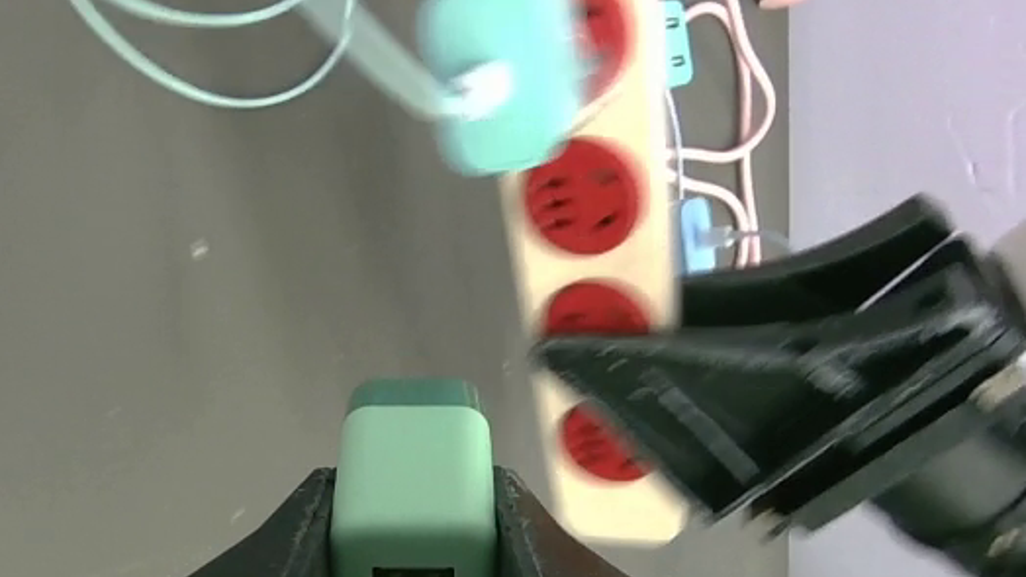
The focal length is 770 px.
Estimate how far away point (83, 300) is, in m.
0.270
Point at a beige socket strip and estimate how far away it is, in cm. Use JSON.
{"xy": [641, 513], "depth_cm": 27.5}
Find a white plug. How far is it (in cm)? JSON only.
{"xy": [484, 88], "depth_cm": 17.9}
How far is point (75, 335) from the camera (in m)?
0.269
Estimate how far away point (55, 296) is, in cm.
26.4
